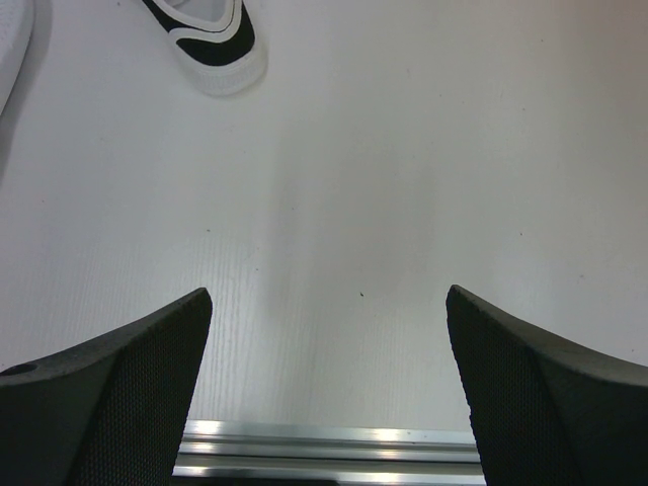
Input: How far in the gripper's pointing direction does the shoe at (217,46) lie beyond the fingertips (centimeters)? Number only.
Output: 25.5
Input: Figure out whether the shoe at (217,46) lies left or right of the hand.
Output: left
